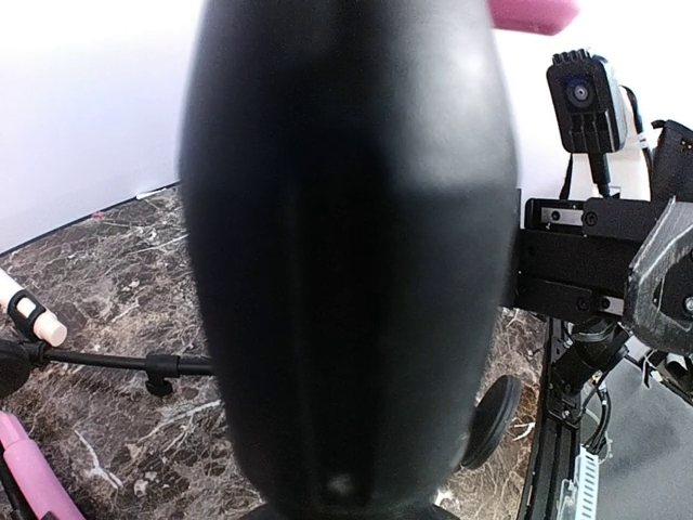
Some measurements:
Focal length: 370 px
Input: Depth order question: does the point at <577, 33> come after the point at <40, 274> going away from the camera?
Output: Yes
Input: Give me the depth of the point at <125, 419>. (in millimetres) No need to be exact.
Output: The camera's distance to the point at <125, 419> comes out to 288 mm.
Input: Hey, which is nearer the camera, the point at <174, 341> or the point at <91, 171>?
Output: Depth-wise, of the point at <174, 341> and the point at <91, 171>, the nearer is the point at <174, 341>.
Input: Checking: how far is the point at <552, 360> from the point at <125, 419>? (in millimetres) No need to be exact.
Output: The point at <125, 419> lies at a distance from the point at <552, 360> of about 611 mm.
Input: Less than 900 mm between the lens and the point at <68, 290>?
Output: Yes
